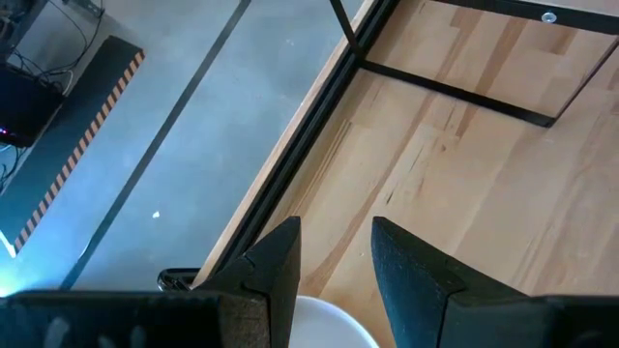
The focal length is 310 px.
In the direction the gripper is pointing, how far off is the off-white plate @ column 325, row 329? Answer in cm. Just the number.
14.0
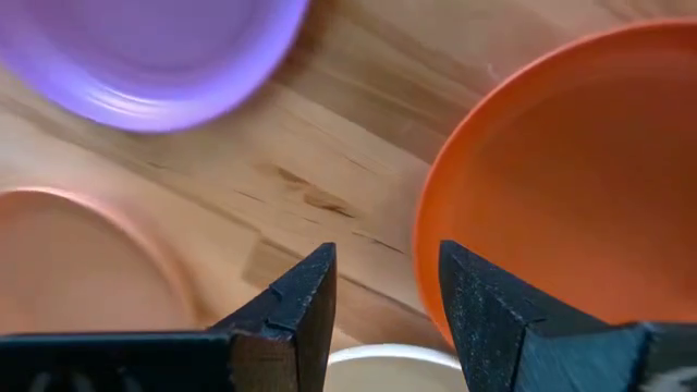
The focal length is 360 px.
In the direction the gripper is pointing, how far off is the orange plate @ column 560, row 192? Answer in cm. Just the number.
8.4
